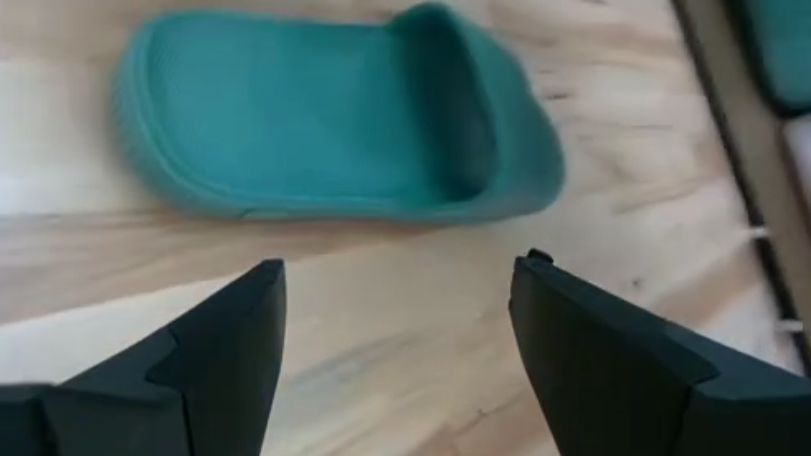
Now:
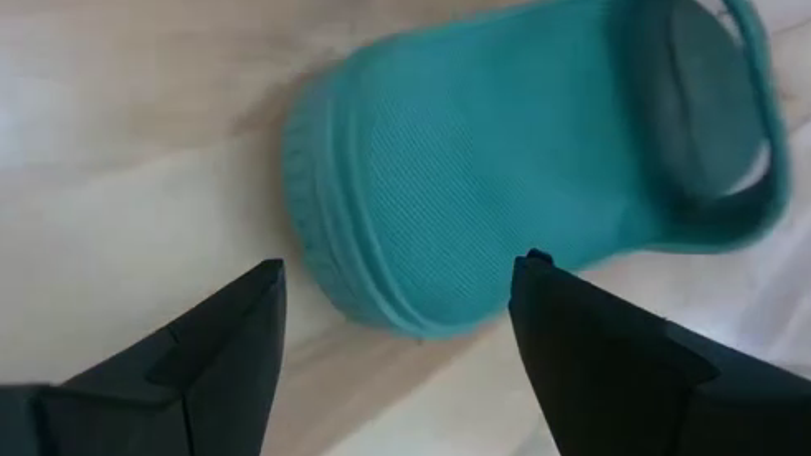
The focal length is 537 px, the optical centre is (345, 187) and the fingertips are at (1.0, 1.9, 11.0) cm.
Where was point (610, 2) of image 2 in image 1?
[392, 36]
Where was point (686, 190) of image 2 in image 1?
[466, 174]
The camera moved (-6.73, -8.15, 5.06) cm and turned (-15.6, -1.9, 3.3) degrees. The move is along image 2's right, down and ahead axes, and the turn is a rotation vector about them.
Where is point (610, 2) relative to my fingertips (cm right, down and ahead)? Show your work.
In image 1: (392, 36)
Lens distortion: small
With the camera's turn undone = (392, 36) rotated by (15.6, 1.9, -3.3) degrees = (403, -144)
Shift in x = 403 - 610 = -207 px
Pixels from centre = 403 - 345 = 58 px
Depth = (focal length * move right - pixels from centre * move ahead) / shift = (537 * (-6.73) - 58 * 5.06) / (-207) = (-3614.01 - 293.48) / (-207) = -3907.49 / (-207) = 18.9 cm
Right of the camera = (x - centre x) * depth / focal length = (610 - 345) * 18.9 / 537 = 9.3 cm
Down from the camera = (y - centre y) * depth / focal length = (2 - 187) * 18.9 / 537 = -6.5 cm
From the fingertips = (right, down, depth) - fingertips = (9.3, -6.5, 18.9) - (1.0, 1.9, 11.0) = (8.3, -8.4, 7.9) cm
Would closing now pinch that exact spot? no
